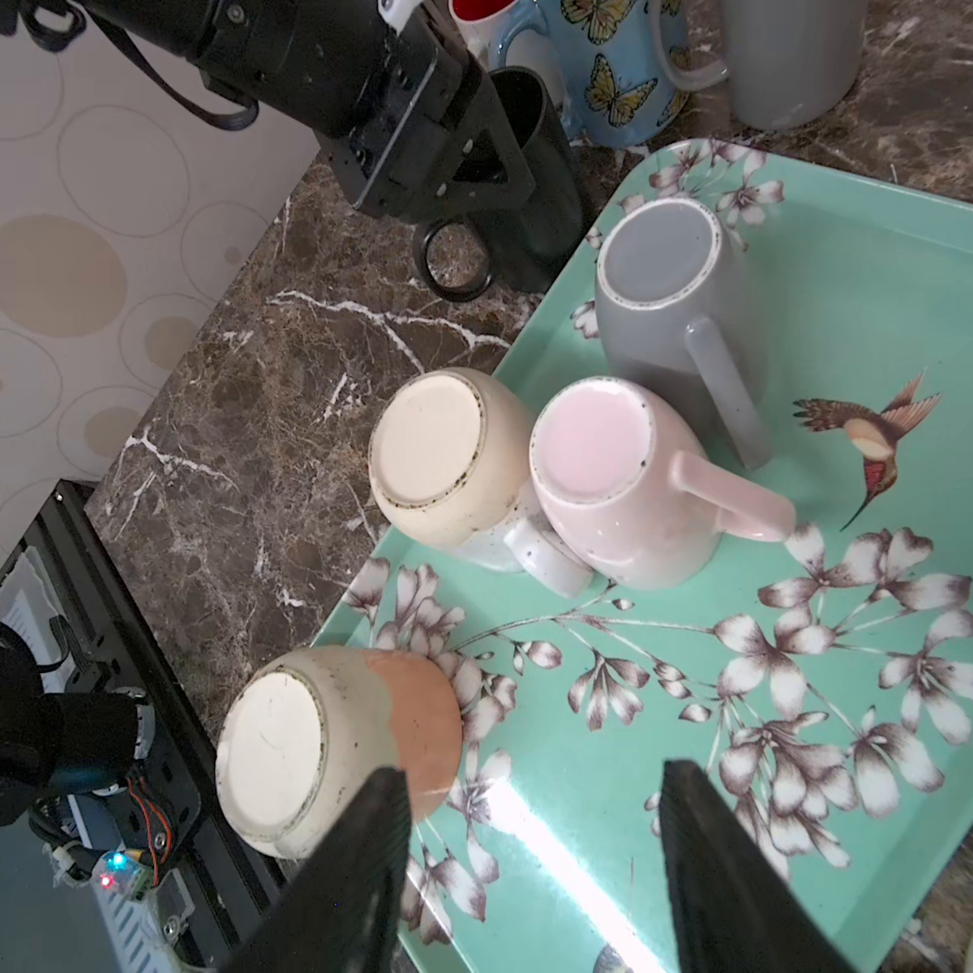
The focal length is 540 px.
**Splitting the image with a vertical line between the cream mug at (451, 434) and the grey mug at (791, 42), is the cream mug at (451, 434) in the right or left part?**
left

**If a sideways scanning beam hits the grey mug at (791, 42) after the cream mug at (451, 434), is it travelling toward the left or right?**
right

